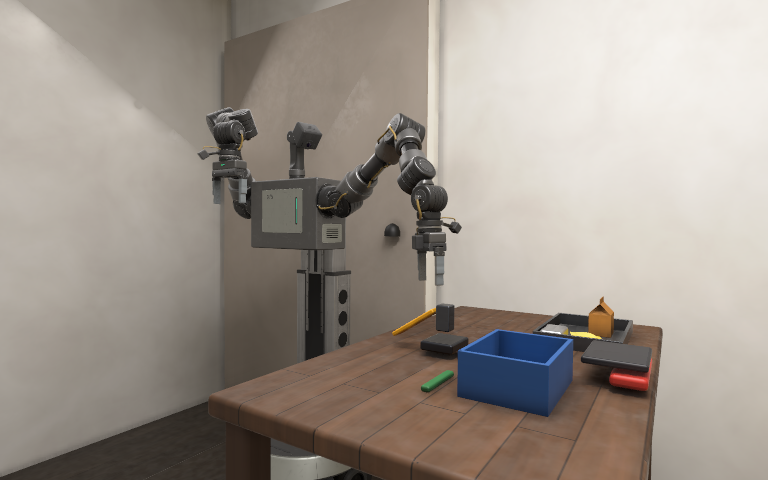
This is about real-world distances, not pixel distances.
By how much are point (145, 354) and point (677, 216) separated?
2.609 metres

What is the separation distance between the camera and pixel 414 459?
563mm

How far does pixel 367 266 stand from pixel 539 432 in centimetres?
159.2

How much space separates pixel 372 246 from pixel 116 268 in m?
1.342

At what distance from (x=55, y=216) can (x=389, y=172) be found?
61.73 inches

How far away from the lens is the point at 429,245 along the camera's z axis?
1.119 metres

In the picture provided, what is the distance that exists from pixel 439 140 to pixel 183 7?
5.733 feet

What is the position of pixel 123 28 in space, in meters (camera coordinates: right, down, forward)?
(-1.350, -1.096, 2.337)

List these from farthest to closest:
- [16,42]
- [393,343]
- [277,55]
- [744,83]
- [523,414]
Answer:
[277,55] > [16,42] > [744,83] > [393,343] > [523,414]

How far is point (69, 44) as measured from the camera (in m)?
2.131

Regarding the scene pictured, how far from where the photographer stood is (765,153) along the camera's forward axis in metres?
1.484

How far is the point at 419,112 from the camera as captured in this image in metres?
2.028

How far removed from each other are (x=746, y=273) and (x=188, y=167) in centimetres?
269.3

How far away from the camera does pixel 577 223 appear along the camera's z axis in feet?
5.903

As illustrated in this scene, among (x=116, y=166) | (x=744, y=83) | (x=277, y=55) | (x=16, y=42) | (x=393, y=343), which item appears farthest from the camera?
(x=277, y=55)

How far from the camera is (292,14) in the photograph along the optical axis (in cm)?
261.0

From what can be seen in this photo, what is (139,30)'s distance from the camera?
7.894 feet

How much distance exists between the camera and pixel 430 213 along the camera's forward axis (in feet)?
3.806

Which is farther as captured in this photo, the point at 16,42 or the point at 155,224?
the point at 155,224

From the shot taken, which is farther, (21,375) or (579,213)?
(21,375)

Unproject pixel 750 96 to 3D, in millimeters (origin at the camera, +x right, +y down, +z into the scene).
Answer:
(1221, -478, 1503)

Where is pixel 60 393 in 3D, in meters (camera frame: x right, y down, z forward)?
(-1.528, 0.725, 2.131)
